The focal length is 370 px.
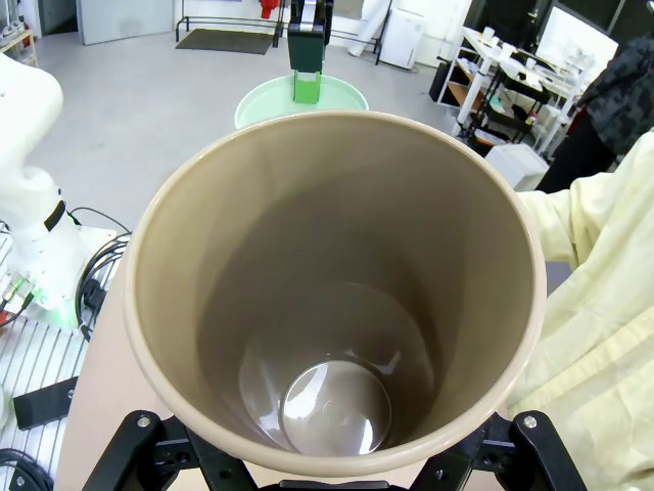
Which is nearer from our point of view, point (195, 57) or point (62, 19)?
point (195, 57)

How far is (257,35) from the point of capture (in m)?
3.30

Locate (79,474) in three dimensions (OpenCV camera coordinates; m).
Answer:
(-0.299, 0.261, 0.311)

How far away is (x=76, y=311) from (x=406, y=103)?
2.89m

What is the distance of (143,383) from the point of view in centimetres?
40.4

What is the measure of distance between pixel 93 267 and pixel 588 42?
2967 millimetres

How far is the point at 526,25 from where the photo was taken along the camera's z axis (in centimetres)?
290.3

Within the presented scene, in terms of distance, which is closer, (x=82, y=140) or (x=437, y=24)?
(x=82, y=140)

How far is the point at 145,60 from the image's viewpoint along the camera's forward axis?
2695 millimetres

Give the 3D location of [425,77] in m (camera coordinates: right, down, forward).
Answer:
(0.949, -1.771, 3.347)

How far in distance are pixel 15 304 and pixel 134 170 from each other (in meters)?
1.54

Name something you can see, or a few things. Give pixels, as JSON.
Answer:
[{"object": "tumbler", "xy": [337, 297]}]

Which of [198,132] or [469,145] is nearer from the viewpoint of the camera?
[198,132]

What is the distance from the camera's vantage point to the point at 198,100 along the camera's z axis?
2367mm

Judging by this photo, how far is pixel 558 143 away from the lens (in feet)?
8.39

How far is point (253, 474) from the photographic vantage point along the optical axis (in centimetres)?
36.1

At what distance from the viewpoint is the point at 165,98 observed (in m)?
2.33

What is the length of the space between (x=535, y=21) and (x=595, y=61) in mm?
1427
